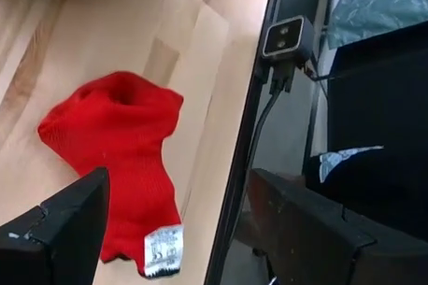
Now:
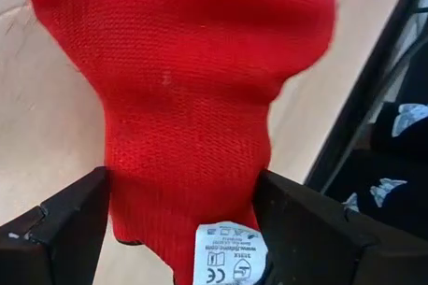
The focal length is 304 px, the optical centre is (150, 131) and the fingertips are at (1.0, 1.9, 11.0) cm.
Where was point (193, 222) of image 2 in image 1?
[142, 234]
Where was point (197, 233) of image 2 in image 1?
[145, 239]
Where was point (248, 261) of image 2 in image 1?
[174, 246]
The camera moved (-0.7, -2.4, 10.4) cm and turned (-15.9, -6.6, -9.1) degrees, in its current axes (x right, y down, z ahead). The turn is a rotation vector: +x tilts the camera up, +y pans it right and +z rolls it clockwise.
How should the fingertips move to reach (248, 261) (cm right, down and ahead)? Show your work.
Match in image 1: (174, 246)
Lens distortion: small
With the camera's turn undone = (174, 246) rotated by (15.9, 6.6, 9.1) degrees = (196, 163)
Disparity in y = 163 - 261 = -98 px
Pixels from centre = 163 - 131 = 32 px
Depth = (focal length · move down - pixels from centre · move ahead) / disparity = (304 · (-2.4) - 32 · 10.4) / (-98) = (-729.6 - 332.8) / (-98) = -1062.4 / (-98) = 10.8 cm
Right of the camera = (x - centre x) · depth / focal length = (248 - 150) · 10.8 / 304 = 3.5 cm
Down from the camera = (y - centre y) · depth / focal length = (261 - 131) · 10.8 / 304 = 4.6 cm
From the fingertips = (right, down, depth) - fingertips = (3.5, 4.6, 10.8) - (1.0, 1.9, 11.0) = (2.5, 2.7, -0.2) cm
Between the fingers? no
